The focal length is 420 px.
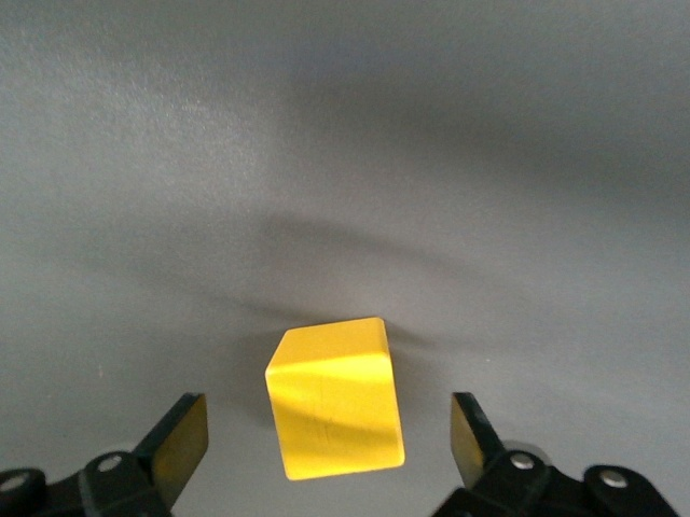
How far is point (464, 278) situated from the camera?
0.202 m

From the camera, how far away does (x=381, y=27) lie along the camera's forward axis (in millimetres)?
186

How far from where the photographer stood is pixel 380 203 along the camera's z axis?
197mm

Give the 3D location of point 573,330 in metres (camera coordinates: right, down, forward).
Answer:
(0.111, 0.035, 0.205)

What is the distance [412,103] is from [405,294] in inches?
3.52

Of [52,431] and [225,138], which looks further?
[52,431]

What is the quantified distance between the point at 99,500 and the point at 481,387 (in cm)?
17.1

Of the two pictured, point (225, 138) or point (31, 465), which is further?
point (31, 465)

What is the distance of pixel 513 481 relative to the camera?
9.7cm

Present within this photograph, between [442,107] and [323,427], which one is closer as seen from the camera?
[323,427]

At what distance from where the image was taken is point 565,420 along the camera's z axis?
0.695ft

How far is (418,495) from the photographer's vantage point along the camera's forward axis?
0.220 meters

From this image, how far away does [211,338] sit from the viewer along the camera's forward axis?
208 mm

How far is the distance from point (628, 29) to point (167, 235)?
9.11 inches

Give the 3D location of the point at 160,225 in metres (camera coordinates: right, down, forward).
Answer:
(-0.090, -0.017, 0.200)

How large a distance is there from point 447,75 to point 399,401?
0.158 m

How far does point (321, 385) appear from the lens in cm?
15.7

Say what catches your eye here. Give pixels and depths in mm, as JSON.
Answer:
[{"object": "block", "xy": [335, 400], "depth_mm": 158}]
